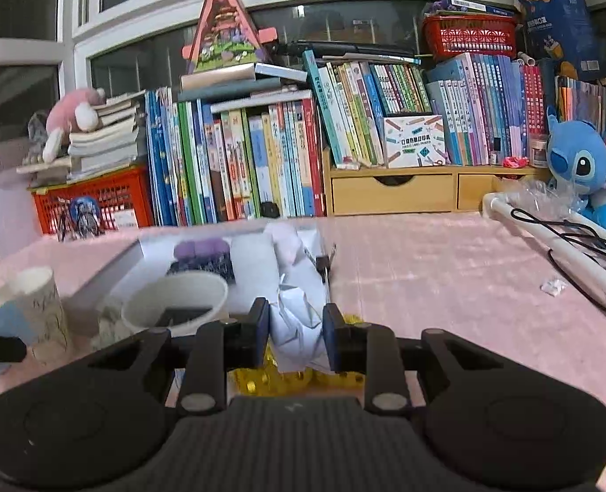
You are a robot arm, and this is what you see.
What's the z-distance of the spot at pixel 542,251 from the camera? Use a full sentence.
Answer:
In camera coordinates, the spot at pixel 542,251 has a depth of 0.381 m.
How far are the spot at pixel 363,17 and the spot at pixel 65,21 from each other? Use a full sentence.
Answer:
Going straight from the spot at pixel 363,17 to the spot at pixel 65,21 covers 0.899 m.
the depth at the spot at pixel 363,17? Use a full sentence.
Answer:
From where the picture was taken, the spot at pixel 363,17 is about 0.709 m away.
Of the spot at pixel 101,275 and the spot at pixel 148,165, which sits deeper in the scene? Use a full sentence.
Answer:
Between the spot at pixel 101,275 and the spot at pixel 148,165, the more distant from the lens is the spot at pixel 148,165.
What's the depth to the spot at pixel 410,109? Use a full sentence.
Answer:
Relative to the camera, the spot at pixel 410,109 sits at a depth of 0.596 m.
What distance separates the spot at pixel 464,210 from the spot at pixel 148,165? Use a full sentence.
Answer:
In the real scene, the spot at pixel 464,210 and the spot at pixel 148,165 are separated by 0.640 m, point to point.
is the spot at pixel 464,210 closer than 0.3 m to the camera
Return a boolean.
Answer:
false
